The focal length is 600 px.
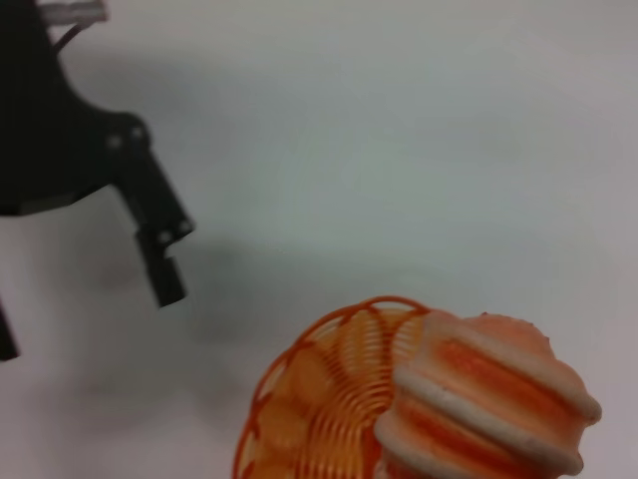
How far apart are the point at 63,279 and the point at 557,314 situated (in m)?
0.275

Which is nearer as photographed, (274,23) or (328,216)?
(328,216)

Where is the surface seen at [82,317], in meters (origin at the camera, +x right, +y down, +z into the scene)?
(-0.122, 0.038, 0.304)

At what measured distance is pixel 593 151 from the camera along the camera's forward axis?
0.428 metres

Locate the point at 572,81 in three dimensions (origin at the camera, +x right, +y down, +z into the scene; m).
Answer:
(0.187, -0.121, 0.462)

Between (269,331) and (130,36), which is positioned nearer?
(269,331)

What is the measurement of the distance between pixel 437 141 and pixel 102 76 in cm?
21.9

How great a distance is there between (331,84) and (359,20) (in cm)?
7.2

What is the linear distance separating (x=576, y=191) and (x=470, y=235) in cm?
9.0

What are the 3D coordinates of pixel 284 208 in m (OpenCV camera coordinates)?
(-0.024, -0.020, 0.358)

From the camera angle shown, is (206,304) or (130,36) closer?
(206,304)

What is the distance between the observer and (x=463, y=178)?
395 mm

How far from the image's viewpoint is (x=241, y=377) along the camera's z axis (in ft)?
0.997

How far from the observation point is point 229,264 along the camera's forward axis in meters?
0.333

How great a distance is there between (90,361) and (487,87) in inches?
12.73

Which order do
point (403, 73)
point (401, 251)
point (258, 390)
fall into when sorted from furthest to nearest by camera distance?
point (403, 73) → point (401, 251) → point (258, 390)

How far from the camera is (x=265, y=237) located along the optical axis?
0.346m

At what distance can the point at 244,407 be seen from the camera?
297mm

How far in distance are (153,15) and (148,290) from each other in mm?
207

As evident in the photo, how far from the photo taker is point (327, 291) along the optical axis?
335 millimetres

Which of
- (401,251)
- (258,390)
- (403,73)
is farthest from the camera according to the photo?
(403,73)

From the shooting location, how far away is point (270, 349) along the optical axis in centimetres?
31.3

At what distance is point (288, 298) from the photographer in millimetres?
329
